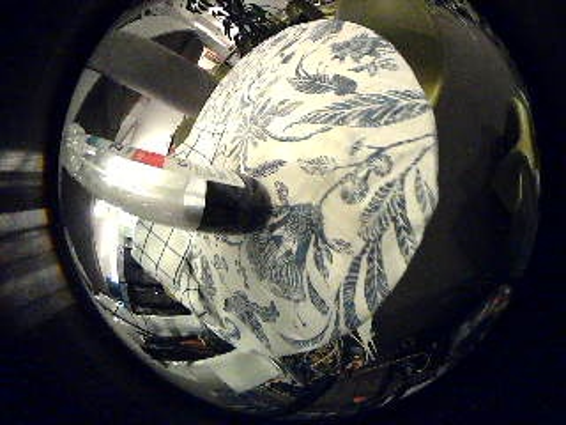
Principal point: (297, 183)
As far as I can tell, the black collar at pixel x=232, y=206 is 3 inches from the camera.
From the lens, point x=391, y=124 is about 3 inches away.
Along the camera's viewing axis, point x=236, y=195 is 3 inches out.
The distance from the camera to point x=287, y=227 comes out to 4 inches.
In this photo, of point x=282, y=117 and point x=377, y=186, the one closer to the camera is point x=377, y=186.
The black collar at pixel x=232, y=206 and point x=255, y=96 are 8 inches apart.
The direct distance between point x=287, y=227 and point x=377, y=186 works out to 3 inches.
